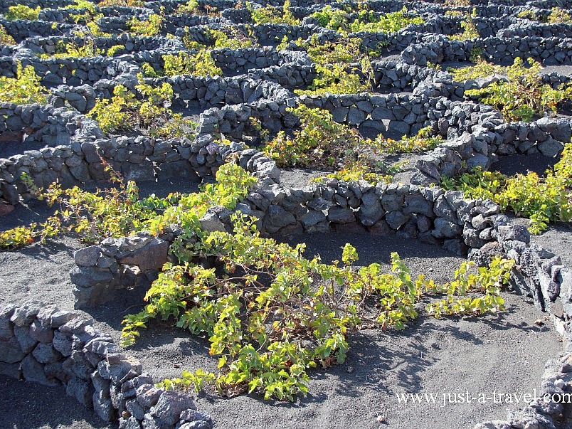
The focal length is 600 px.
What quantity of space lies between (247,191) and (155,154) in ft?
8.58

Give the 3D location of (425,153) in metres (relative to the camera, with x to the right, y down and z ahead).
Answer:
(2.43, -1.06, 10.40)

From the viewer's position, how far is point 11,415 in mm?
4796

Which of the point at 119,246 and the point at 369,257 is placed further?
the point at 369,257

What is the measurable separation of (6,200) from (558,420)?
7.43m

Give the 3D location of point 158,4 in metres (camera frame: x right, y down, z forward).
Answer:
(-5.00, -8.21, 23.57)

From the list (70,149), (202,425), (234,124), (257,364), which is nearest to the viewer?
(202,425)

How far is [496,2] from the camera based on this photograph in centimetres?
2459

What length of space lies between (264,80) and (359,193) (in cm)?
631

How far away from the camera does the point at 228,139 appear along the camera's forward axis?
10.9 metres

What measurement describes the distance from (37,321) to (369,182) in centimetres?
474

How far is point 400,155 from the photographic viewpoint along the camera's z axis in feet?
34.1

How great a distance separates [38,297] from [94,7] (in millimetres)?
18931

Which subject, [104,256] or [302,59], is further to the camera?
[302,59]

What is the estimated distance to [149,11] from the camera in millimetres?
21851

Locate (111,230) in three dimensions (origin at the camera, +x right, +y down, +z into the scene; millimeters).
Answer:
(-2078, 195, 7178)

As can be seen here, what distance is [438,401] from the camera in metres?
4.61

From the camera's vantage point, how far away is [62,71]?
1531cm

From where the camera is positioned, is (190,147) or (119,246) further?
(190,147)

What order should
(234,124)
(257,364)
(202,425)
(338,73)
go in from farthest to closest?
(338,73) > (234,124) > (257,364) > (202,425)

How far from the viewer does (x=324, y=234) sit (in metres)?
7.73

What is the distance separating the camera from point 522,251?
6166 millimetres

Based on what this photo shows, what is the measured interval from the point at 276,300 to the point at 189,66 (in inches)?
412
